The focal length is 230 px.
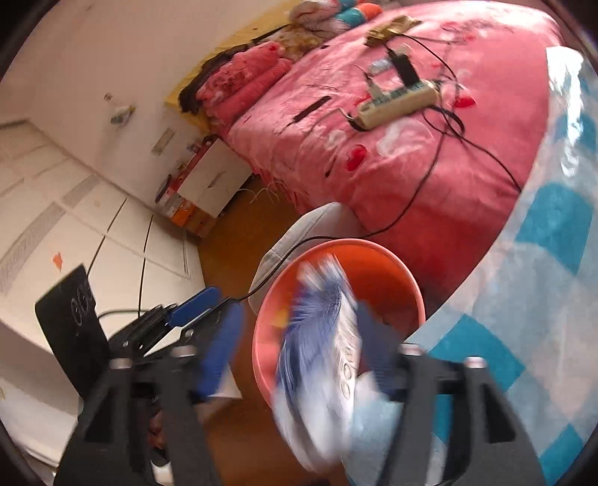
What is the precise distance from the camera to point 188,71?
1335 mm

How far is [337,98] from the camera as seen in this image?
56.5 centimetres

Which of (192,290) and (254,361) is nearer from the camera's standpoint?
(254,361)

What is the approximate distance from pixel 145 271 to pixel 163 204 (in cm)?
67.9

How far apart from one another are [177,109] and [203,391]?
6.399ft

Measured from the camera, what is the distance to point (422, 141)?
285 mm

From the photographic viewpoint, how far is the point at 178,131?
1.586 metres

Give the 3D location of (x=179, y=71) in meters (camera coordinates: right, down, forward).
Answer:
(-1.012, -1.466, 1.299)

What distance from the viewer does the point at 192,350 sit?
7.7 centimetres

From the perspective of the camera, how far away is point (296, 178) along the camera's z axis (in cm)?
59.7

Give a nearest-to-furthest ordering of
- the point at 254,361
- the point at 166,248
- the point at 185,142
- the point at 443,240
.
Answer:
the point at 443,240, the point at 254,361, the point at 166,248, the point at 185,142

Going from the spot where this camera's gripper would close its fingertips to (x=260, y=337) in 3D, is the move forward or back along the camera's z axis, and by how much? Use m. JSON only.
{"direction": "forward", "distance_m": 0.155}

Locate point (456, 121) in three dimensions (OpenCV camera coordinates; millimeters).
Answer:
(246, -200, 261)

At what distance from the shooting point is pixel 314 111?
599 mm

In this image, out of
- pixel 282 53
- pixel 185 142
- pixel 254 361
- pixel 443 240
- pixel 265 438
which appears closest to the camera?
pixel 443 240

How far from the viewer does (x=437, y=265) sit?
0.252 m

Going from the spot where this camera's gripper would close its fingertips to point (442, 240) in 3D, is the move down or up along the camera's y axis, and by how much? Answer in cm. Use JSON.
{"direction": "up", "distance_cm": 4.5}

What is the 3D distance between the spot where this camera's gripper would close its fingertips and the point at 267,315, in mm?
184

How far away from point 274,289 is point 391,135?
0.308 meters

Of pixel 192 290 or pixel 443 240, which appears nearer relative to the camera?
pixel 443 240

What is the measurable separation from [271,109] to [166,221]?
1.501 m

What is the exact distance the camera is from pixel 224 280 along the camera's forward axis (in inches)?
53.48

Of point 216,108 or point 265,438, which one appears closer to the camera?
point 265,438

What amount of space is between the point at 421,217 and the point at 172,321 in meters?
0.300

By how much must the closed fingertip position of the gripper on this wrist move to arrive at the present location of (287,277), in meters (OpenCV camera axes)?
(-0.018, 0.004, 0.176)

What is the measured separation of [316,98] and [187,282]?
4.302ft

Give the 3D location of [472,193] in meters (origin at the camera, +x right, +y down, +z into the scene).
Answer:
(0.198, -0.062, 0.205)
